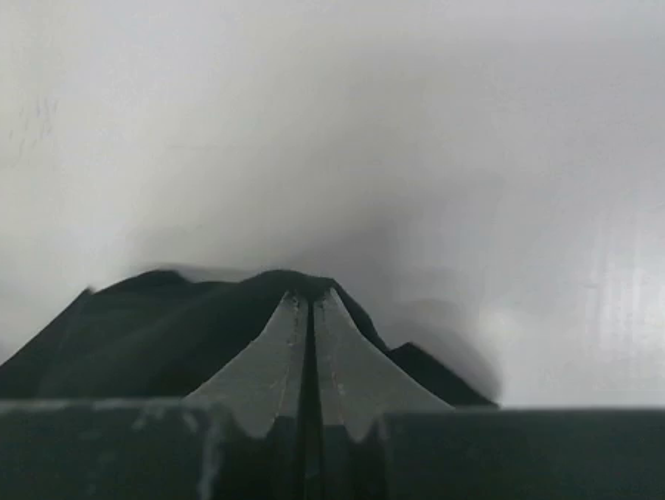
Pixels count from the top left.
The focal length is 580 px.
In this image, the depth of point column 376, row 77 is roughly 35.9 centimetres.
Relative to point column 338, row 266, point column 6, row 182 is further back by 11.2 centimetres.
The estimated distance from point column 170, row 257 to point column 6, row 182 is 18.5 centimetres.
